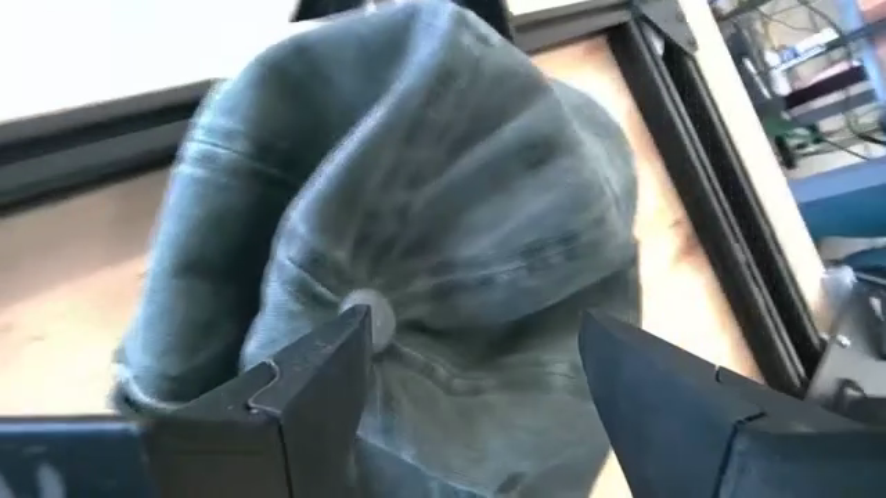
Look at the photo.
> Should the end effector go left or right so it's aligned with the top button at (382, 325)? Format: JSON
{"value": "left"}
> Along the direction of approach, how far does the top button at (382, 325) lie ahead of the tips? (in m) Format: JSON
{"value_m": 0.005}
